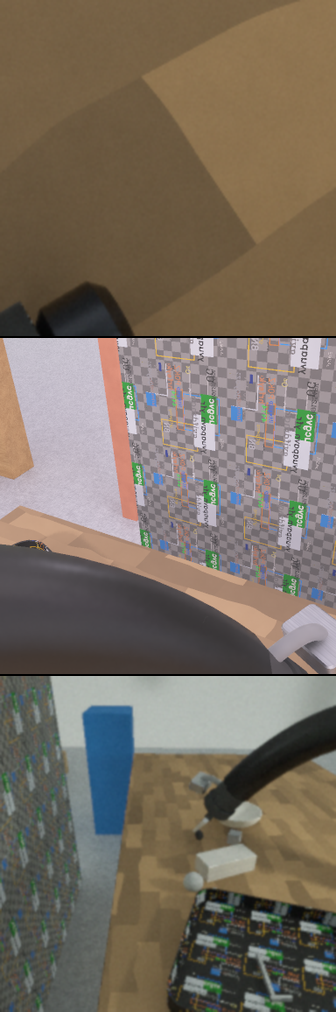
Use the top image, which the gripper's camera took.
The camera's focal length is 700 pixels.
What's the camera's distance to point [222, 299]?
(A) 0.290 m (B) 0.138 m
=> B
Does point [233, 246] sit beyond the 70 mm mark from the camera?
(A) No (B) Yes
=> B
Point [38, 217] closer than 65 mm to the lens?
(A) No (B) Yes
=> A
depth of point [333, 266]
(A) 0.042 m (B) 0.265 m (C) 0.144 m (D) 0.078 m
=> C
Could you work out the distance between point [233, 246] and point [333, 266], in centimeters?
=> 2.1 cm
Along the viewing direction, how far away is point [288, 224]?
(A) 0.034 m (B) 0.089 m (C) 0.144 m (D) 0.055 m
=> C
